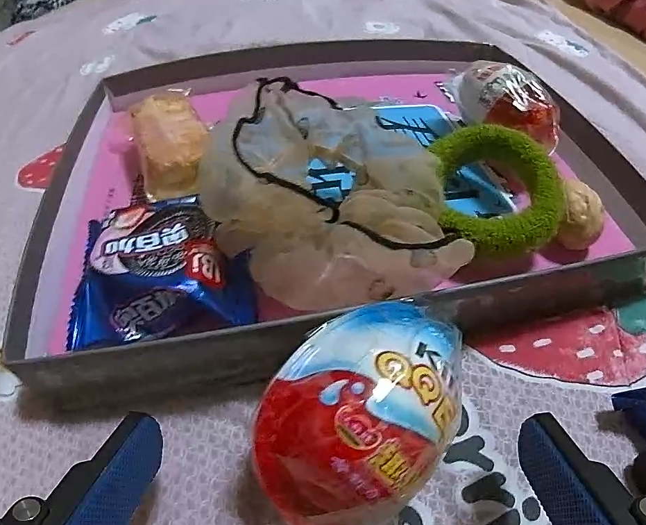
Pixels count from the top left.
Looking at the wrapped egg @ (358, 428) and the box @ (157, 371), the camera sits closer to the wrapped egg.
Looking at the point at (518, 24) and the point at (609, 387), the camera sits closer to the point at (609, 387).
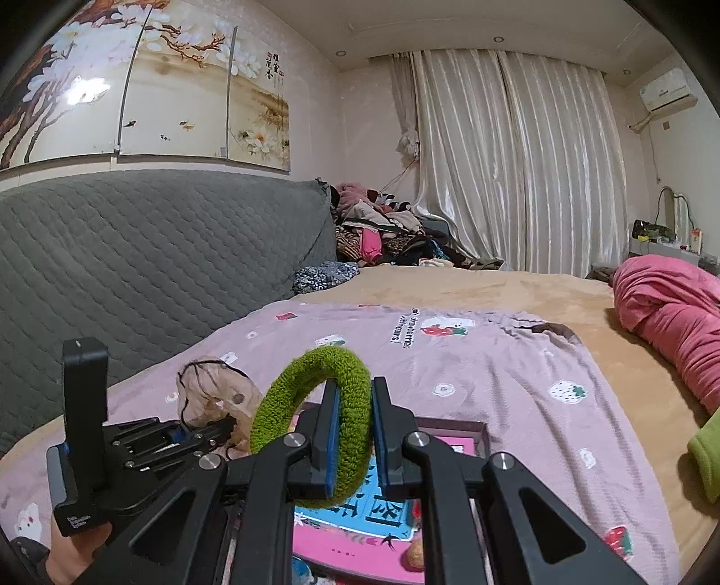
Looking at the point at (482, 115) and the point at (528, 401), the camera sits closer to the point at (528, 401).
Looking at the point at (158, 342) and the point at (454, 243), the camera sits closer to the point at (158, 342).
